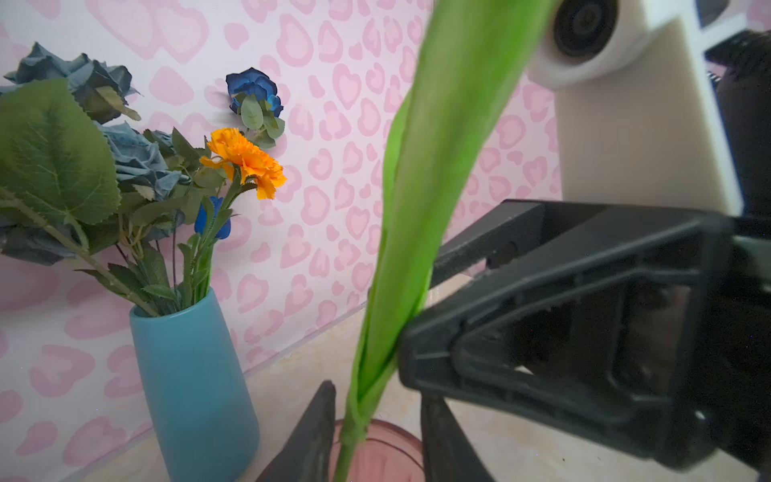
Which way would a fan aimed from the pink vase located at (389,457) at the blue vase located at (196,394) push the air, left or right as seen by the camera? Answer: left
Flicking between left and right images of a stereo camera here, which would appear to jump more: the blue vase located at (196,394) or the pink vase located at (389,457)? Answer: the pink vase
